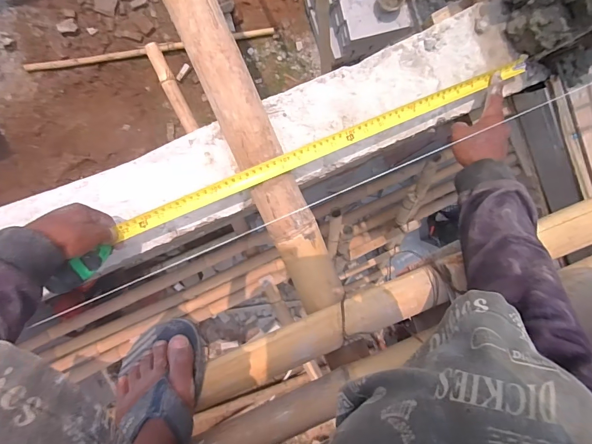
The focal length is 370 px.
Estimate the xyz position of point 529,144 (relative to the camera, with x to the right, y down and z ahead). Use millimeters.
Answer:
(436, -144, 694)

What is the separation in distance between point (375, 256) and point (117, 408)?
1908mm

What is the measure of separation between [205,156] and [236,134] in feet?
0.26

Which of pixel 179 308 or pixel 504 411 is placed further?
pixel 179 308

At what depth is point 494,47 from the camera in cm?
58.3

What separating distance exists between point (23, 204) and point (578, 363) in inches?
26.36

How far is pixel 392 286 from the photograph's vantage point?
0.51 m

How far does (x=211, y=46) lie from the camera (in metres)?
0.47

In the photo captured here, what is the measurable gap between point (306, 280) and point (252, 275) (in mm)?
1501

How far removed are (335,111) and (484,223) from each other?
0.896 feet

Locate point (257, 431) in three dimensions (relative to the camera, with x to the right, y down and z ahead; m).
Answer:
(-0.052, 0.282, 0.501)

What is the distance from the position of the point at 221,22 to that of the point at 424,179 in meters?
1.21

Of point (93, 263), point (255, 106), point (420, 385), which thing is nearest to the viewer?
point (420, 385)

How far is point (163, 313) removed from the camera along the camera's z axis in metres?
2.02

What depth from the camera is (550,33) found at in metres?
0.53

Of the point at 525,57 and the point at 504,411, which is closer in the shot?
the point at 504,411

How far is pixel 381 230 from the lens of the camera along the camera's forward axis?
198.9 cm

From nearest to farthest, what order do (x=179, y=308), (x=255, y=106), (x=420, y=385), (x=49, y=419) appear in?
(x=49, y=419) → (x=420, y=385) → (x=255, y=106) → (x=179, y=308)

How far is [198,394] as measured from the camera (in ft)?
1.55

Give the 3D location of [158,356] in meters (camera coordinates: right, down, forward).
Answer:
(-0.174, 0.171, 0.471)

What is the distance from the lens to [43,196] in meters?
0.53

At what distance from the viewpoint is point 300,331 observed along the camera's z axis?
0.50 meters

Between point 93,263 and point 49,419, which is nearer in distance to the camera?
point 49,419
